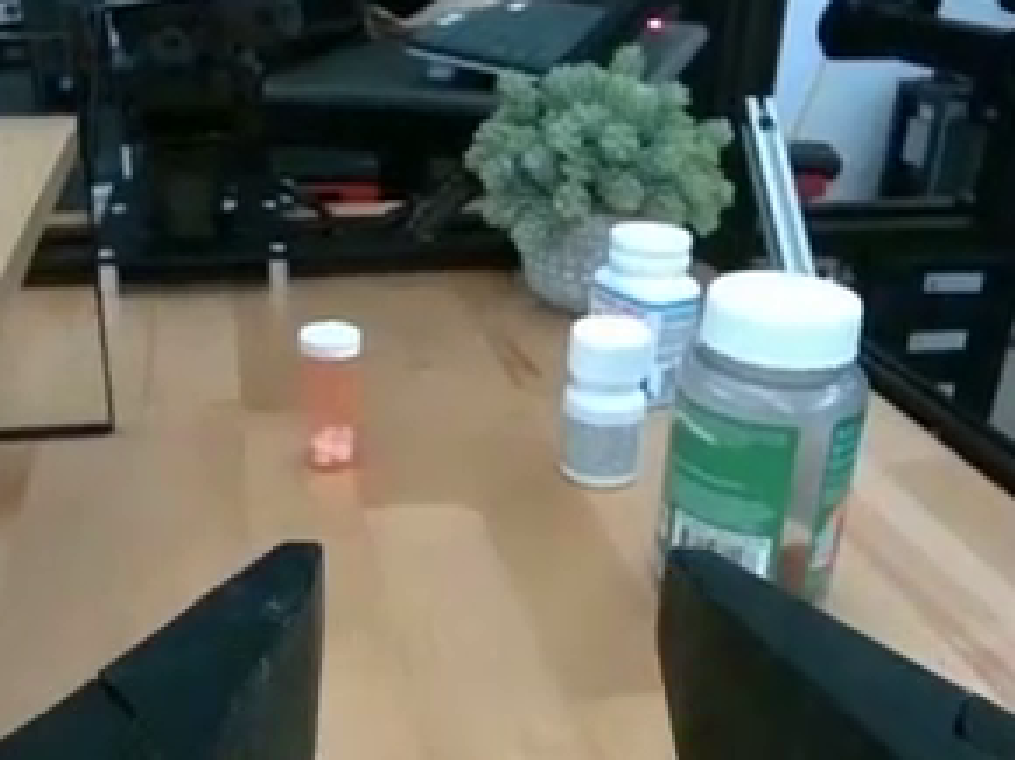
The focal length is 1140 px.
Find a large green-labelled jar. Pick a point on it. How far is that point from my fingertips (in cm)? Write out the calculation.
Where the fingertips would meet: pixel (499, 603), depth ≈ 11.0 cm
Large green-labelled jar: pixel (768, 429), depth ≈ 36.9 cm
Ahead = object depth - fingertip depth = 36.9 - 11.0 = 25.9 cm
Right of the fingertips ≈ 11.2 cm
Down from the fingertips ≈ -1.1 cm
Straight-line distance = sqrt(ahead^2 + right^2 + down^2) = sqrt(25.9^2 + 11.2^2 + (-1.1)^2) = 28.2 cm
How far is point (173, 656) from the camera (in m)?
0.081
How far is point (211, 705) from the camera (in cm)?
7.3
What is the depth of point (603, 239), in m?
0.659
